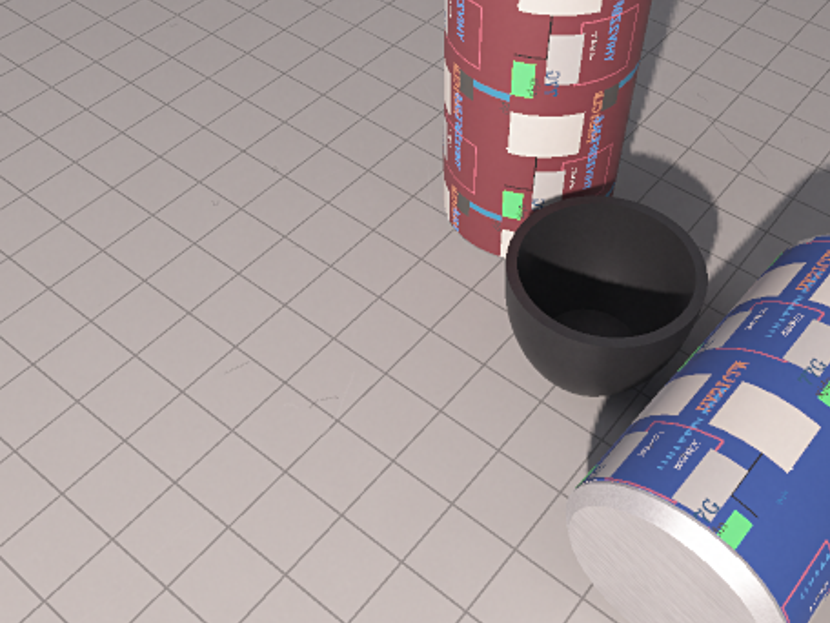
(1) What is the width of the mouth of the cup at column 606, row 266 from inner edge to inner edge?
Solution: 5.6 centimeters
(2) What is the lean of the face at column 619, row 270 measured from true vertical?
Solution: 18°
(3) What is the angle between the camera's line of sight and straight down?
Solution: 39°
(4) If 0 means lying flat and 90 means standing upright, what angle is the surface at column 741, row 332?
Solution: 43°
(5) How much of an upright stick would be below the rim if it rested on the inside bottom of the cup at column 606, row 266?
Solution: 4.3 centimeters
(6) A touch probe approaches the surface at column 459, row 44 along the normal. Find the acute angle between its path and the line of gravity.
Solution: 90°
